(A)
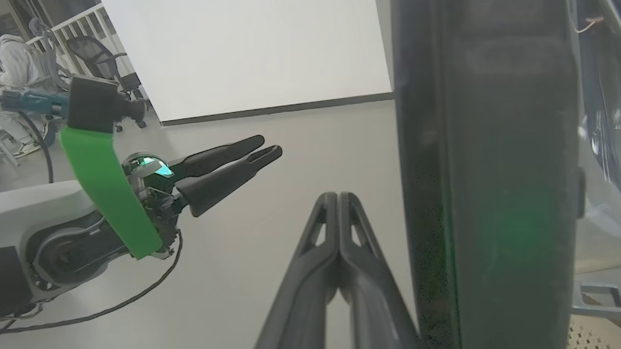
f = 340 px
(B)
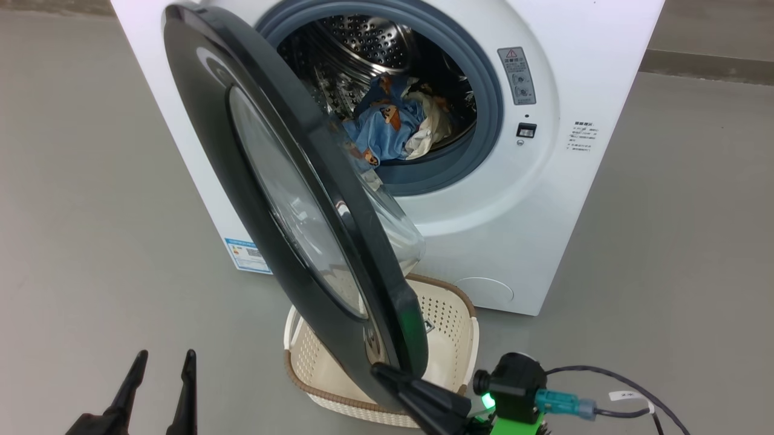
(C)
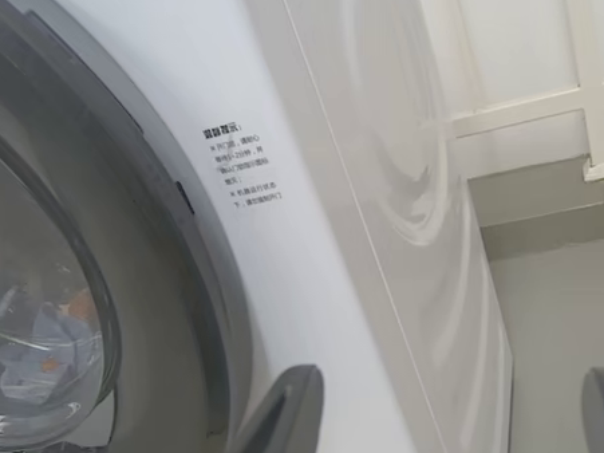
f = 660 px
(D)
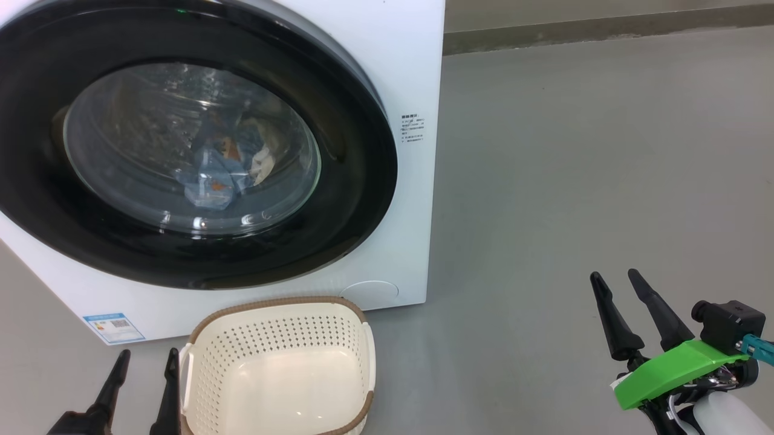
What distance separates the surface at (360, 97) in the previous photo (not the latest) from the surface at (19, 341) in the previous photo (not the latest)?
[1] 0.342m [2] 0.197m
1
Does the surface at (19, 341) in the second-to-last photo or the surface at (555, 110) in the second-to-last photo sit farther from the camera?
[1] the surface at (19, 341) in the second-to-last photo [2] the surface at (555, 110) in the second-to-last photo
2
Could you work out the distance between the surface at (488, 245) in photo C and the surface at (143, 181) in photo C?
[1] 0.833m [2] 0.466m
1
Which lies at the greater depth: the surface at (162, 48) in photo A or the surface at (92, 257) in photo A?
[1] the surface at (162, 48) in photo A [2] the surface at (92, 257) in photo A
1
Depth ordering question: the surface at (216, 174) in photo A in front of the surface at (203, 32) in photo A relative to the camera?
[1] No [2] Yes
2
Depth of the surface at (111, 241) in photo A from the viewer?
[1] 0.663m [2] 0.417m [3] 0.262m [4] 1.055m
3
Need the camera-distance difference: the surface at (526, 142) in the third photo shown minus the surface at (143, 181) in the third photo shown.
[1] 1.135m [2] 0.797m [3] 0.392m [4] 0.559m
2
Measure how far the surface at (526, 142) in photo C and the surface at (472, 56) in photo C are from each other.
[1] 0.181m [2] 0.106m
1
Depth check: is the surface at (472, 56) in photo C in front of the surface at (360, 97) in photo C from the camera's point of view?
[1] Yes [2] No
2
